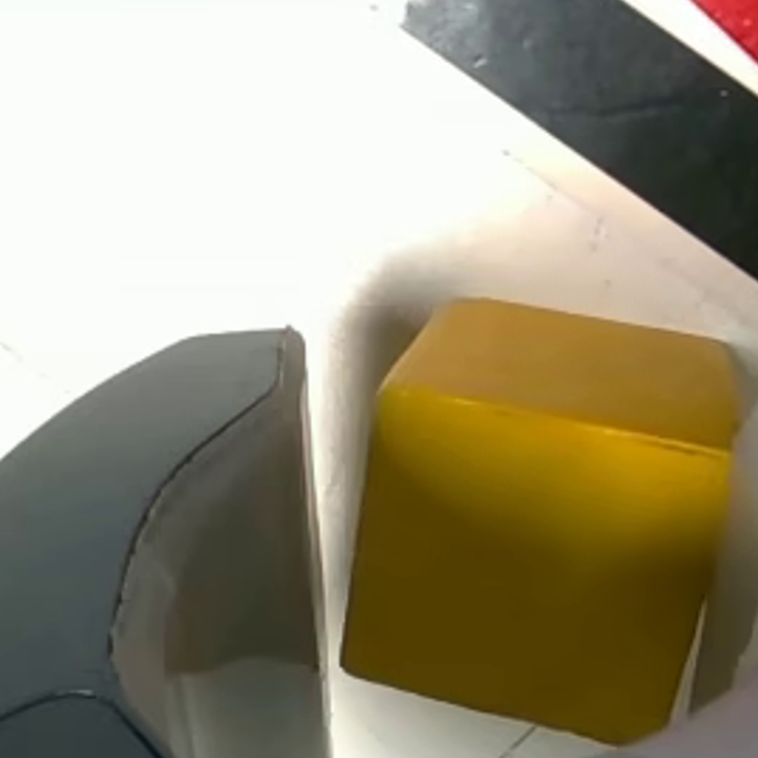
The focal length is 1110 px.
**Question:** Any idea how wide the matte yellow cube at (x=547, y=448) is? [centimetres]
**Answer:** I'd put it at 3.8 cm.

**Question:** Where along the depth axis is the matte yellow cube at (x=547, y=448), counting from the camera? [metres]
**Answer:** It's roughly 0.118 m from the lens.

